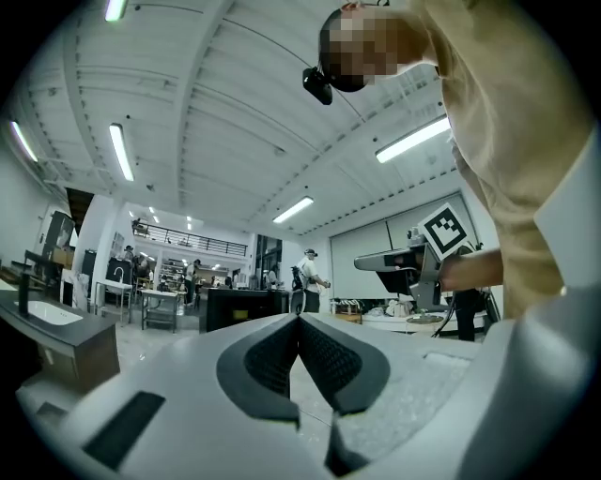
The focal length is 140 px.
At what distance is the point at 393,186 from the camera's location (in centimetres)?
239.1

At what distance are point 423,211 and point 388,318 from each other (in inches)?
91.05

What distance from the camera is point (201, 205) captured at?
3.062 meters

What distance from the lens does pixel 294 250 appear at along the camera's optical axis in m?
4.913

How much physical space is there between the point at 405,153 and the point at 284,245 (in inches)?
179.32

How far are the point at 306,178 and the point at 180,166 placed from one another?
2.196 metres

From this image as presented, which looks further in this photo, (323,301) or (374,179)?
(323,301)

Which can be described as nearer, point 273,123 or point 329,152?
point 273,123

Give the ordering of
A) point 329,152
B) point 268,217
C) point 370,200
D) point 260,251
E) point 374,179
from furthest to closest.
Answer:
point 260,251, point 268,217, point 370,200, point 374,179, point 329,152

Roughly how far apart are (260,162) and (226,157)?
1.765 feet

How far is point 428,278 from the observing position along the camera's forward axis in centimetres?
16.5

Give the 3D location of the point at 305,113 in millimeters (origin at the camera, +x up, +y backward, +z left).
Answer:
(1479, -1317, -69)

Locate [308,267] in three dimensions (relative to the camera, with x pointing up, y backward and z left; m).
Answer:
(-0.452, -2.347, -0.146)

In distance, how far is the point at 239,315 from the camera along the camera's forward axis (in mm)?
793

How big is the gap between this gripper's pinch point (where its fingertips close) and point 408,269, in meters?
0.188

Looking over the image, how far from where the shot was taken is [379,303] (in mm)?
2777

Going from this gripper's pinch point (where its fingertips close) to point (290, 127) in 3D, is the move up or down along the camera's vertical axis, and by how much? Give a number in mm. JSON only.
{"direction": "up", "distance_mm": 1470}

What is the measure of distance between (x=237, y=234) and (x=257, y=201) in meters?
2.656

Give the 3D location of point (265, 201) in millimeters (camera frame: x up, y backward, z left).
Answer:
(891, -3047, 768)

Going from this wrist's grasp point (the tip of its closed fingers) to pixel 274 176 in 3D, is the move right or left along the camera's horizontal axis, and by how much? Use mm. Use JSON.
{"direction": "left", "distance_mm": 447}

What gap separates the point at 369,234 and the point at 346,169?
1.777 meters

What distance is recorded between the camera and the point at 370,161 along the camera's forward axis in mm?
1927

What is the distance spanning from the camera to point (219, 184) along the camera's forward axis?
242.2 centimetres

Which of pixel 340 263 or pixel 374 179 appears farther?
pixel 340 263

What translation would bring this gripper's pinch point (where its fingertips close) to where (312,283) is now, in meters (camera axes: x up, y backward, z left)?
(-0.675, -2.230, -0.204)

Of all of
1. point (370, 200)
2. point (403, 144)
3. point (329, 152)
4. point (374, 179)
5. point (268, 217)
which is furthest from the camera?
point (268, 217)

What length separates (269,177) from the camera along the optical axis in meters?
2.347
